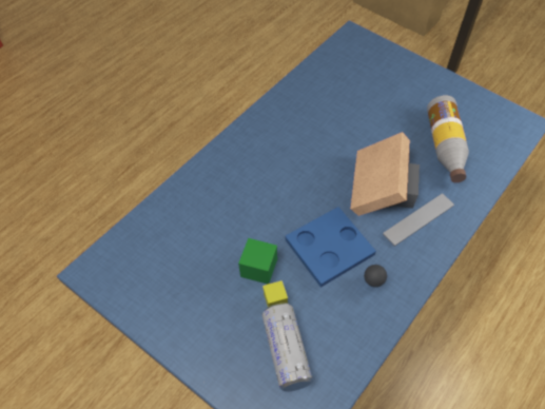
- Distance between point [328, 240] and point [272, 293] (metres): 0.154 metres
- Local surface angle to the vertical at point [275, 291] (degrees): 90°
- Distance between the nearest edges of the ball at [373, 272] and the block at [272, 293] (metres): 0.142 metres
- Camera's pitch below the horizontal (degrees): 55°
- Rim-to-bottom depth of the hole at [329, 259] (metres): 0.006 metres
